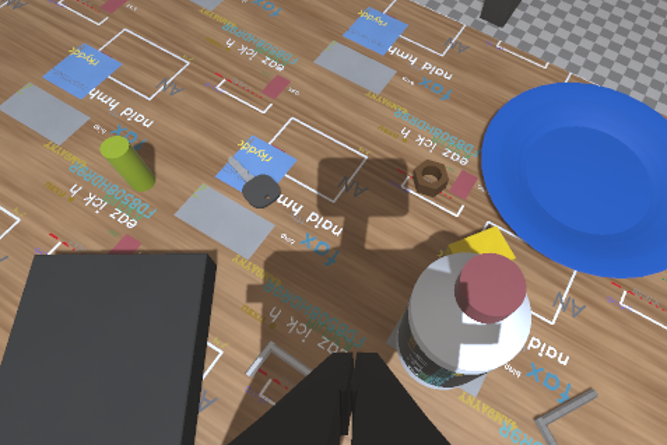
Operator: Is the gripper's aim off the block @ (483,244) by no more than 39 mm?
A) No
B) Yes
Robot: A
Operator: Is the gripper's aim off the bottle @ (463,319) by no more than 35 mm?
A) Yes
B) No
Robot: B
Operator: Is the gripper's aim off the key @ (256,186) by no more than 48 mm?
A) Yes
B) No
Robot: B
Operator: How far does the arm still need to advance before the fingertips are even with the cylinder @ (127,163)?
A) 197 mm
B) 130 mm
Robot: A
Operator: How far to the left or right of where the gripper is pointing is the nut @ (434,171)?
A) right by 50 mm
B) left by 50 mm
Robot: A
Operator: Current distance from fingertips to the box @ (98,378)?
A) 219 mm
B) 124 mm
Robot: A
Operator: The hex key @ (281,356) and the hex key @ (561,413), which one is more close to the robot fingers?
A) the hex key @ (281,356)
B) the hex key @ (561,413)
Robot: A
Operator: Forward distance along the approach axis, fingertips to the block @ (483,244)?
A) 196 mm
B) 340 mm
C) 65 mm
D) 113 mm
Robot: A
